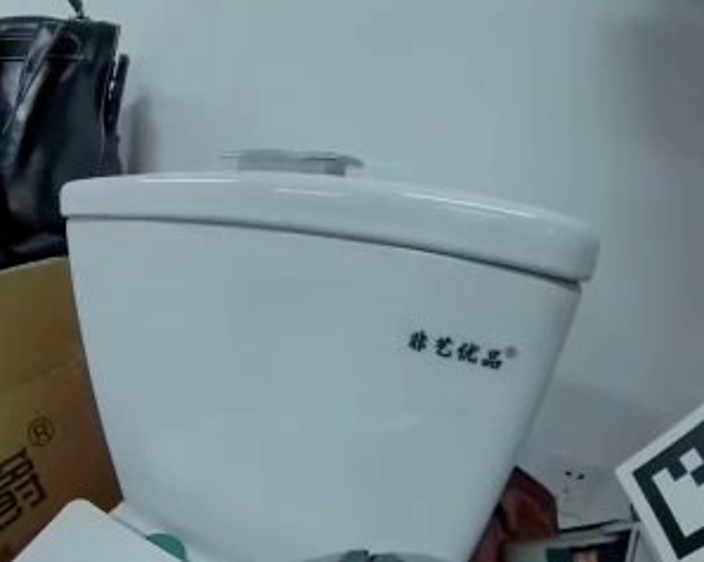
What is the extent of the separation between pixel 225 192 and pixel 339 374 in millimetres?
110

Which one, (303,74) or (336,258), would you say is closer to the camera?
(336,258)

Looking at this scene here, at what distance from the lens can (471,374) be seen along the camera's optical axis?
0.505 feet

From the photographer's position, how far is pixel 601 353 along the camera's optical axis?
316 millimetres

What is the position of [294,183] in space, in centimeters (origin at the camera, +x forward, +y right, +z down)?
(17.2, -2.7, -4.6)

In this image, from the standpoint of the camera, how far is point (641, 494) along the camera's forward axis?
122mm

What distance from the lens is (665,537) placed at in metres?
0.100

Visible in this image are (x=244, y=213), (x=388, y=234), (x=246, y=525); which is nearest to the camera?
(x=388, y=234)

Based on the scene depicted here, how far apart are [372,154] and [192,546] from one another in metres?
0.431

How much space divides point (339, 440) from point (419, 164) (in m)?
0.282

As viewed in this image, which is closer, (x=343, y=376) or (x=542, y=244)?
(x=542, y=244)

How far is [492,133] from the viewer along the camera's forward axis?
1.095ft

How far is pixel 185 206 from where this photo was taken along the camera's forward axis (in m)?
0.194

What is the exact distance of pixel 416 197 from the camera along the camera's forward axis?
6.07 inches

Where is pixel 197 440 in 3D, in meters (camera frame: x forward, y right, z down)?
(0.228, -0.114, 0.110)

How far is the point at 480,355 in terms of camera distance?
0.498ft

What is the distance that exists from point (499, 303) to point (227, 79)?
1.422 ft

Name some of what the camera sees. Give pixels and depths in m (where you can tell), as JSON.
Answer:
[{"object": "white toilet", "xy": [301, 378], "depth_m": 0.187}, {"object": "black bag", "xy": [8, 119]}]
